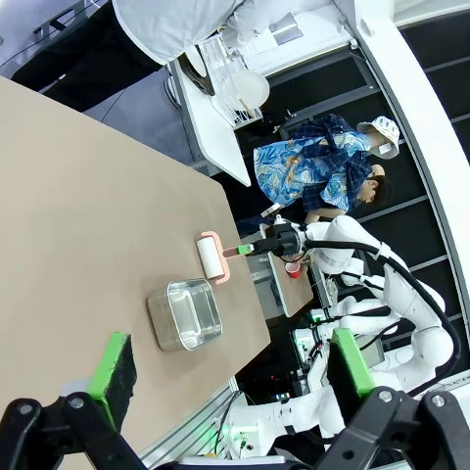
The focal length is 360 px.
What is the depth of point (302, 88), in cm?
453.0
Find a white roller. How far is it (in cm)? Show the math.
Location: (211, 263)
Edges: (204, 238), (216, 277)
Apparent span = √((216 − 204)² + (277 − 238)²) = 41 px
Real span ≈ 9.9 cm
Depth = focal length × real span / apparent span = 360 × 9.9 / 41 = 86.9 cm
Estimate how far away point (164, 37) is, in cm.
93.1
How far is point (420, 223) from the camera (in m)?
3.88
